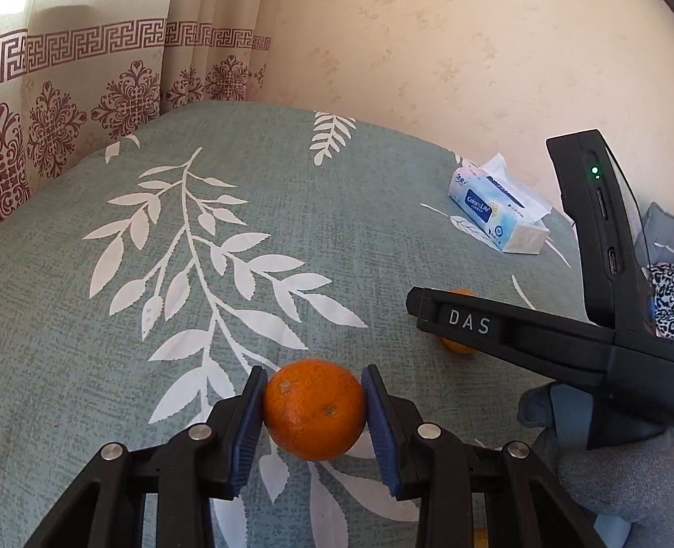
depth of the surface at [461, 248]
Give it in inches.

~11.5 inches

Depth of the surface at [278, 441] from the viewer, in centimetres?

~9.7 centimetres

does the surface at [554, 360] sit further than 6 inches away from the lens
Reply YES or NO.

NO

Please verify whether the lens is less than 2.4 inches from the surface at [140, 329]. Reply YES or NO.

NO

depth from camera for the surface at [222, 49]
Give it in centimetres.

~52.7 centimetres

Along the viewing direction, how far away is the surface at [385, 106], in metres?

~0.967 metres

